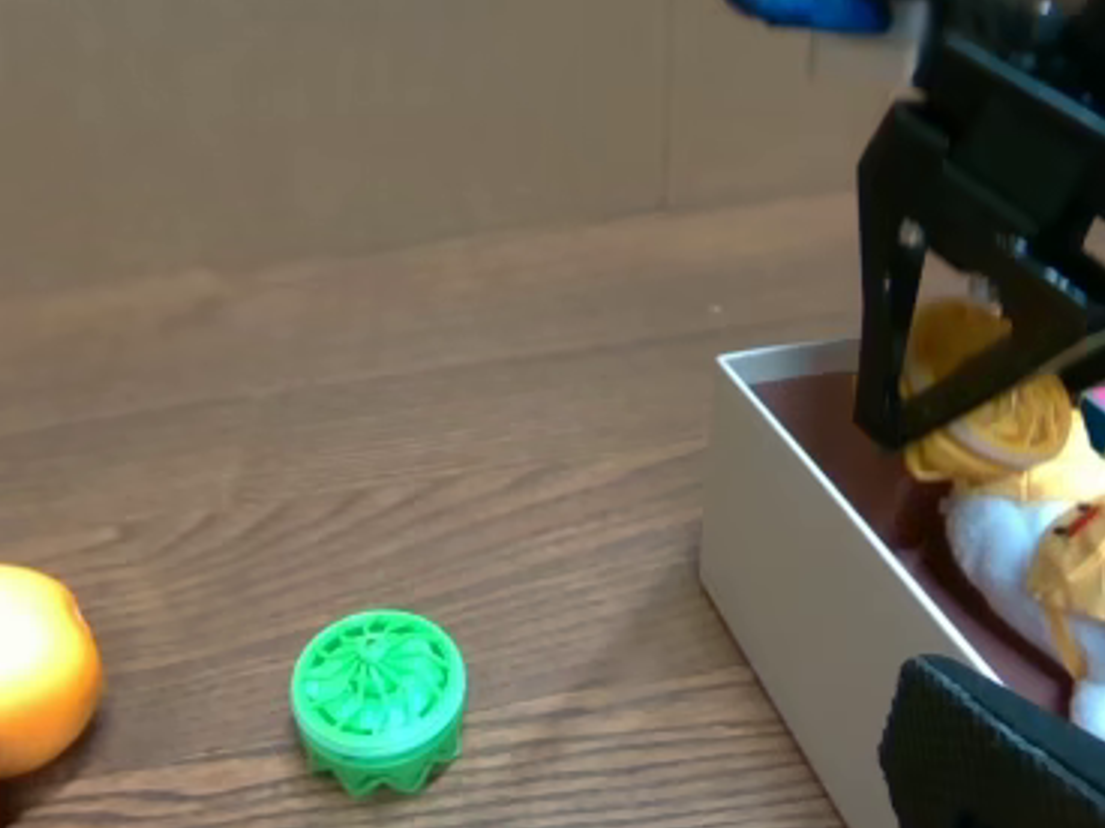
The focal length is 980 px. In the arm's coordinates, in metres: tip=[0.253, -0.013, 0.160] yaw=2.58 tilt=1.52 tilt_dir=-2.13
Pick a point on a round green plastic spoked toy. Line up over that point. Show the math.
Round green plastic spoked toy: at (376, 670)
Where the gripper would land: below the picture
Error right in the picture ≈ -0.022 m
Error up in the picture ≈ 0.137 m
Picture right, in the arm's axes = (cos(yaw), sin(yaw)) = (cos(2.58), sin(2.58)) = (-0.846, 0.533)
Picture up, in the arm's axes = (-sin(yaw), cos(yaw)) = (-0.533, -0.846)
Move = error right × picture right + error up × picture up = -0.022 × (-0.846, 0.533) + 0.137 × (-0.533, -0.846) = (-0.054, -0.128) m
Target = tip + move = (0.253, -0.013) + (-0.054, -0.128) = (0.199, -0.141) m
Length of the move = √((-0.054)² + (-0.128)²) = 0.139 m
Lined up before moving (within 0.02 m)? 0.139 ≥ 0.02, so no
